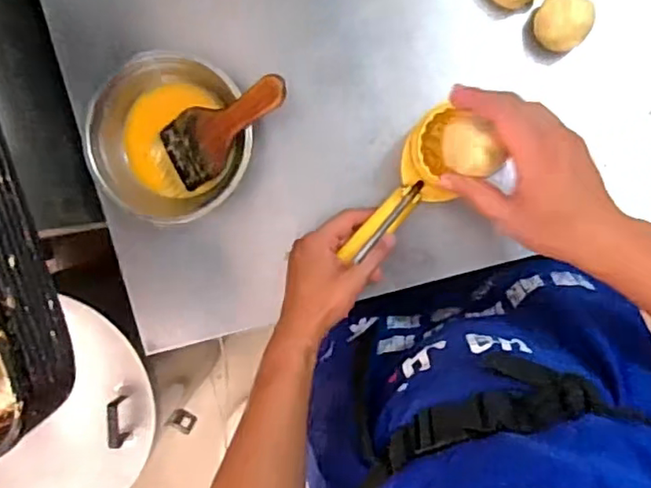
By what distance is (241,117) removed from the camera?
0.578 metres

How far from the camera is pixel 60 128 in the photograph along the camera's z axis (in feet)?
2.280

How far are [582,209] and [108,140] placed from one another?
448mm

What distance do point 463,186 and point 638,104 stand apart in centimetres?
25.7

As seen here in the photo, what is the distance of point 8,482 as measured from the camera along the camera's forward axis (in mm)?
951

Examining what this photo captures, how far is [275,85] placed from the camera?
21.68 inches

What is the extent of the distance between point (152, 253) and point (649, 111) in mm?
541

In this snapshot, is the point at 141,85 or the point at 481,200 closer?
the point at 481,200

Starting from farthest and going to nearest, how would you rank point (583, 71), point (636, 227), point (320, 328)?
1. point (583, 71)
2. point (320, 328)
3. point (636, 227)

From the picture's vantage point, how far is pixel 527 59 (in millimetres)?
605

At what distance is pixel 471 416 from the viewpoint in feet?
1.321

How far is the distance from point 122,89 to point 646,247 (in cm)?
49.1

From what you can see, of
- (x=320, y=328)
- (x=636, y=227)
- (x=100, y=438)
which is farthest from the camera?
(x=100, y=438)

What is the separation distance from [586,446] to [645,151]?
381 millimetres

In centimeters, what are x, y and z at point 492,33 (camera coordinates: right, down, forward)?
(16.8, -21.1, 59.8)

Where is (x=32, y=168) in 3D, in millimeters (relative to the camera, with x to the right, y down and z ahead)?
(-311, -81, 641)

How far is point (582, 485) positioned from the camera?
1.020 ft

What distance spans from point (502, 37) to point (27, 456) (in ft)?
2.873

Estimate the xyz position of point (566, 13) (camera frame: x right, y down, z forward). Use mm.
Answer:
(225, -215, 555)

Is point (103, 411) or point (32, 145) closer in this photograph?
point (32, 145)

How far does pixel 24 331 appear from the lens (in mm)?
414

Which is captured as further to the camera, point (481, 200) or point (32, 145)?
point (32, 145)

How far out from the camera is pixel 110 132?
23.83 inches
